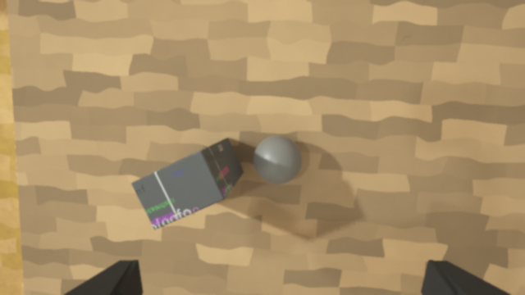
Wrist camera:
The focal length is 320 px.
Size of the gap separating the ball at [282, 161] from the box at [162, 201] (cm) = 1.2
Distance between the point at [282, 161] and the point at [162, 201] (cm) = 8.1
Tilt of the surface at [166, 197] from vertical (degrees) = 90
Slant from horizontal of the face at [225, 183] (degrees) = 90
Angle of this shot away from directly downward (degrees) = 8
